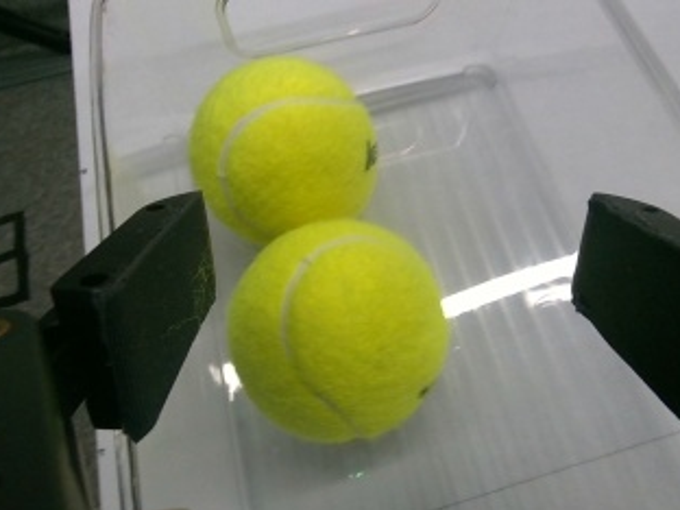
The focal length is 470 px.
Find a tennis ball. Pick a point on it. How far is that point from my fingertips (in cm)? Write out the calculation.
Where the fingertips would meet: at (384, 241), depth ≈ 10.8 cm
Tennis ball: at (336, 319), depth ≈ 12.4 cm
Forward = object depth - fingertip depth = 12.4 - 10.8 = 1.6 cm
Right of the fingertips ≈ -1.2 cm
Down from the fingertips ≈ 2.0 cm
Distance = sqrt(forward^2 + right^2 + down^2) = sqrt(1.6^2 + (-1.2)^2 + 2.0^2) = 2.8 cm
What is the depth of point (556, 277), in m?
0.189
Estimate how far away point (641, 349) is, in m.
0.084
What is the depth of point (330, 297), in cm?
12.5
